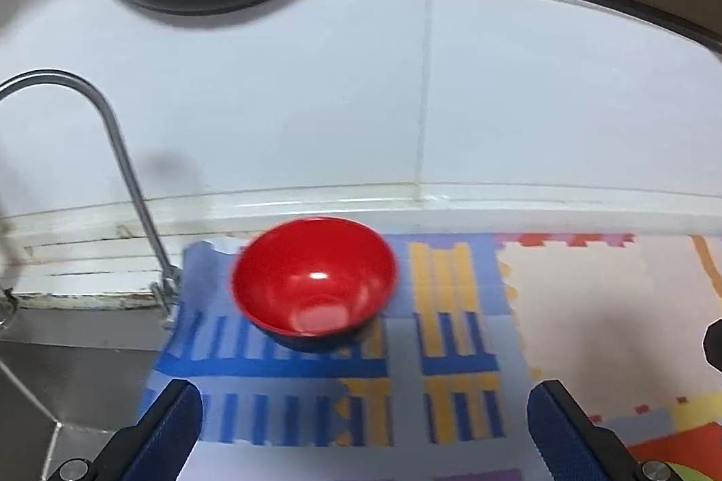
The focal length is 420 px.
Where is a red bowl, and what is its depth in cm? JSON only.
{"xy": [314, 279], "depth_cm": 33.9}
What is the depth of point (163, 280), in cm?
31.5
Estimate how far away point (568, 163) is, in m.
0.36
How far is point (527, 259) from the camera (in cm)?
37.7
